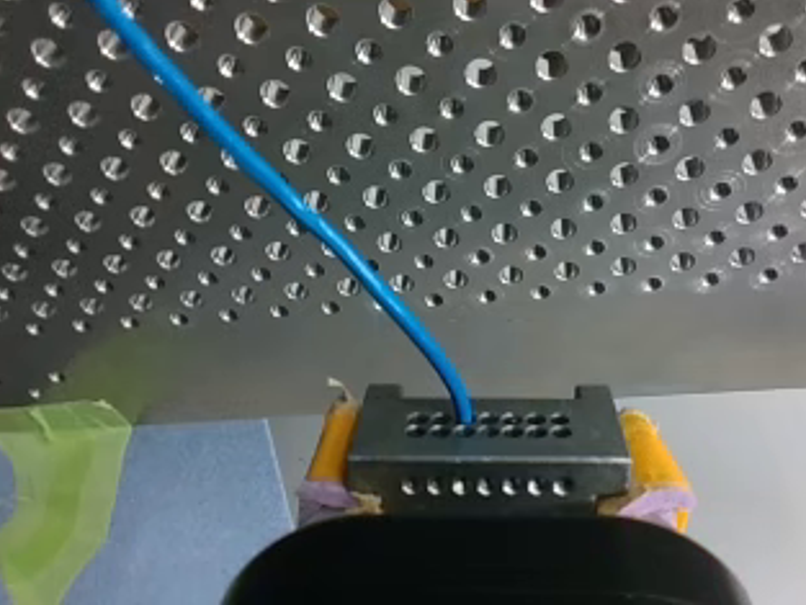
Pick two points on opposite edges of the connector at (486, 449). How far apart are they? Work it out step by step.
Real size ≈ 4.1 cm
Opposite edges: (348, 449), (629, 449)
Apparent size = 629 - 348 = 281 px
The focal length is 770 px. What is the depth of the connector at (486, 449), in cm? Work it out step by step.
Depth = focal length * real size / apparent size = 770 * 4.1 / 281 = 11.2 cm
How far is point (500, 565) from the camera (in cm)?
7.8
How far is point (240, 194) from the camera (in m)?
0.26
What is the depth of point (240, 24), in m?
0.21
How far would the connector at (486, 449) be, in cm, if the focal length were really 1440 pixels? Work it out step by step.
Depth = focal length * real size / apparent size = 1440 * 4.1 / 281 = 21.0 cm
